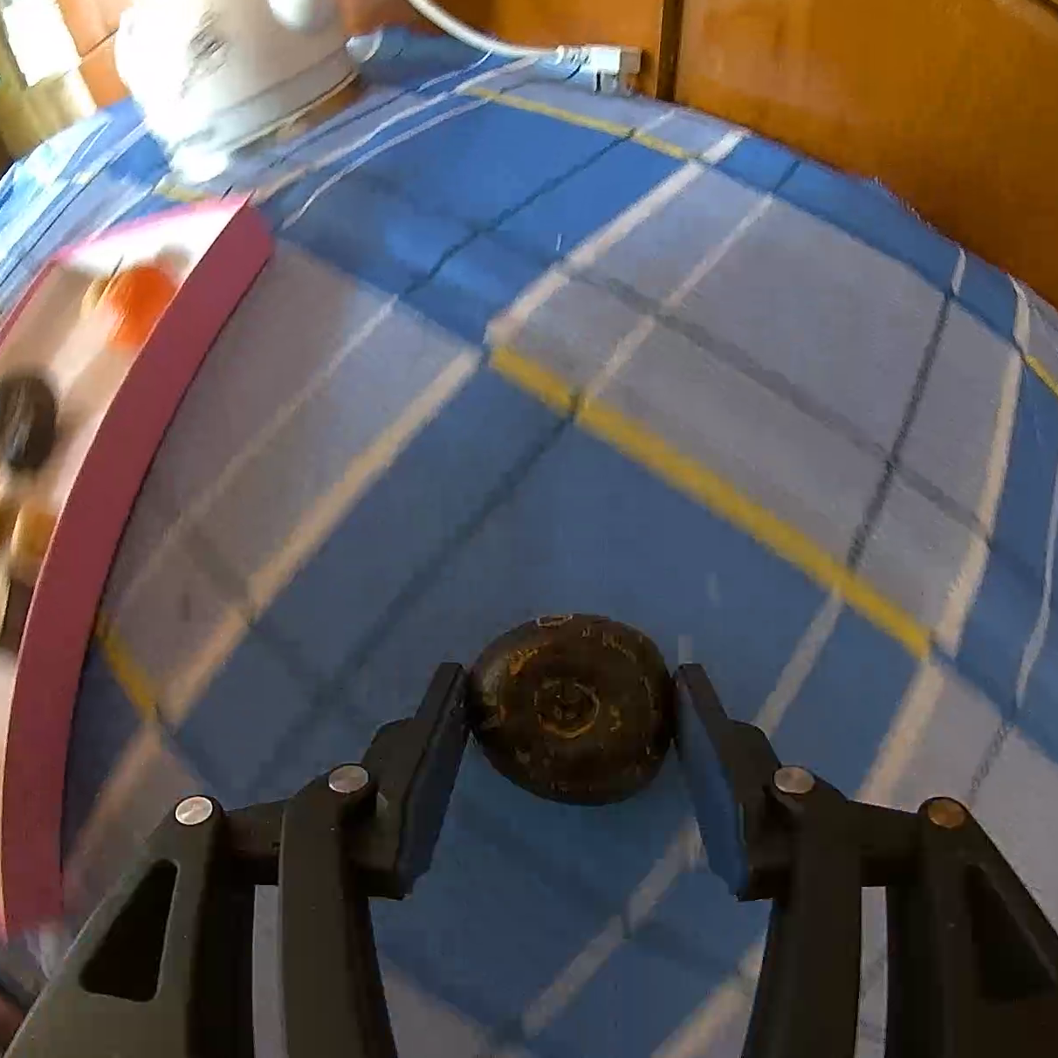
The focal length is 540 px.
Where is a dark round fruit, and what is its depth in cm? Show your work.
Location: (568, 697)
Endpoints: (470, 709), (671, 709)
Apparent size = 671 − 470 = 201 px
Physical size ≈ 4.2 cm
Depth = focal length × physical size ÷ apparent size = 540 × 4.2 ÷ 201 = 11.3 cm
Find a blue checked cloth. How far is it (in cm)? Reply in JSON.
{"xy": [553, 346], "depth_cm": 16.5}
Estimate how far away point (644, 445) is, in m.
0.153
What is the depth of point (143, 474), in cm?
14.3
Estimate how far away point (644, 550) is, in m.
0.142
